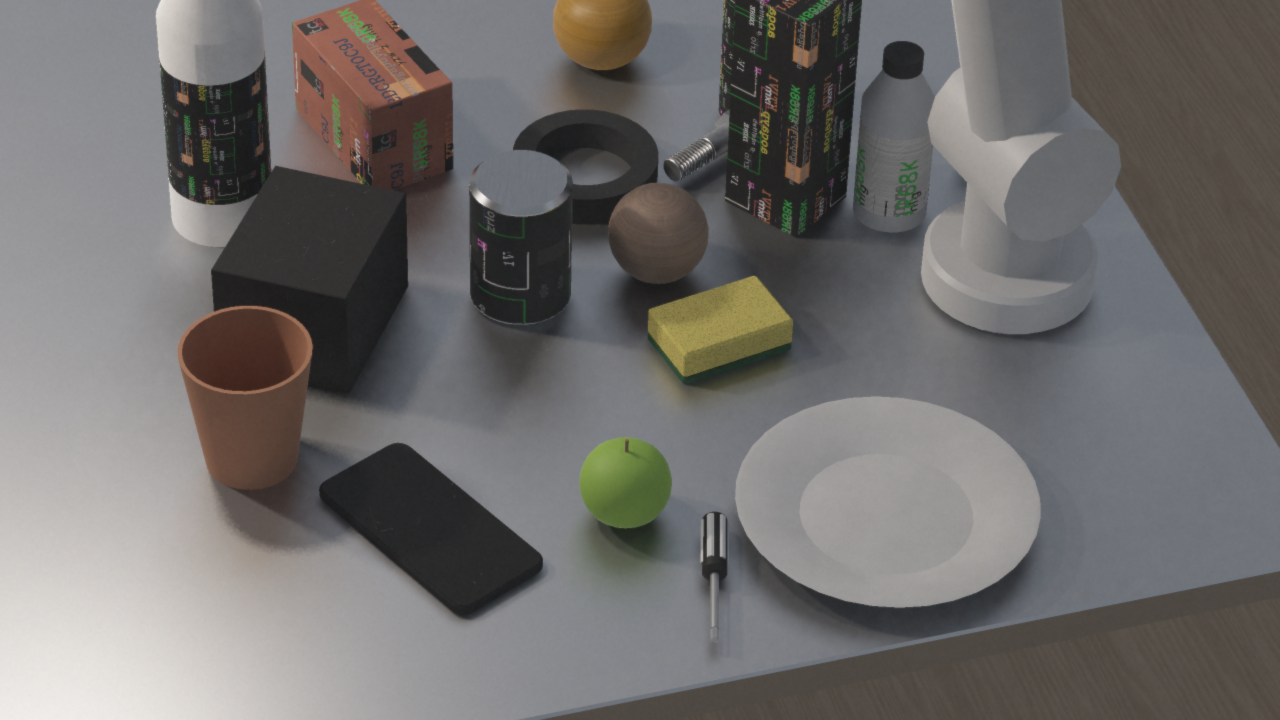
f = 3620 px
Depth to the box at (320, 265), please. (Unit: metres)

The distance between the camera and the box at (320, 265) comes out to 2.54 m.

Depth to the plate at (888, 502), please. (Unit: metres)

The distance between the camera and the plate at (888, 502) comes out to 2.49 m.

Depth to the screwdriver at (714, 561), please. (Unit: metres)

The distance between the camera and the screwdriver at (714, 561) comes out to 2.43 m.

